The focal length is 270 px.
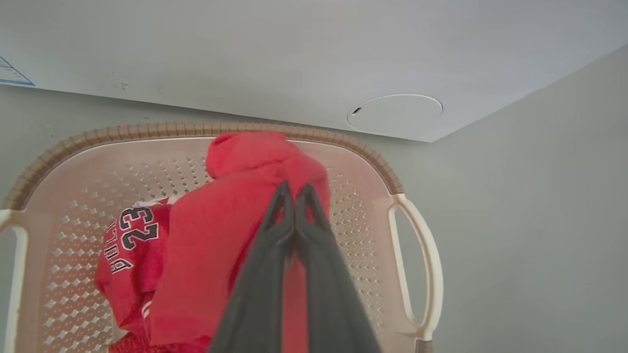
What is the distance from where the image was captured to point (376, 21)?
0.202 meters

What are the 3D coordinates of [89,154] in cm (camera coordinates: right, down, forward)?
(-17.3, -1.7, 19.6)

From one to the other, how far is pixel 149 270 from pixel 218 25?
216mm

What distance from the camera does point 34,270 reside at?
180mm

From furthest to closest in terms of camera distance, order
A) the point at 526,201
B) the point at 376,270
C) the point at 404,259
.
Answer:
1. the point at 526,201
2. the point at 404,259
3. the point at 376,270

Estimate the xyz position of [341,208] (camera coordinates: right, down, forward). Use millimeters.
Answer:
(31, 36, 310)

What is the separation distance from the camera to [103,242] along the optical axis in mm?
247

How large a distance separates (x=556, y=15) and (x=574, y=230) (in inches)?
19.79

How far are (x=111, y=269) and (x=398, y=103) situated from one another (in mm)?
332

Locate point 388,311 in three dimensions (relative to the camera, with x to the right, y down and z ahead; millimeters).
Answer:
(68, 124, 249)

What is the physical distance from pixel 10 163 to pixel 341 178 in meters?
0.393

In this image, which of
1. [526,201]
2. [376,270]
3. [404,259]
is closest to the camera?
[376,270]

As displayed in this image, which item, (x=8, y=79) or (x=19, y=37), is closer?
(x=19, y=37)

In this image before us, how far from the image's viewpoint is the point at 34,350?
6.74 inches

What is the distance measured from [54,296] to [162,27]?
23.3cm

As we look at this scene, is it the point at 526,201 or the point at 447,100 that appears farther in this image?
the point at 526,201

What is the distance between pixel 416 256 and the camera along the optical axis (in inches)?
15.90

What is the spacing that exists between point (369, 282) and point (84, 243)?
0.270 m

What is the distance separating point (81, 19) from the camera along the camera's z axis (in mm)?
198

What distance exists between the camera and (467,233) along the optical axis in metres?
0.444

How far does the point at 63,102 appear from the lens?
321mm

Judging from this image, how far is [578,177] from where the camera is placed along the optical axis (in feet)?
1.836

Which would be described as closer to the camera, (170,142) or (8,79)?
(170,142)
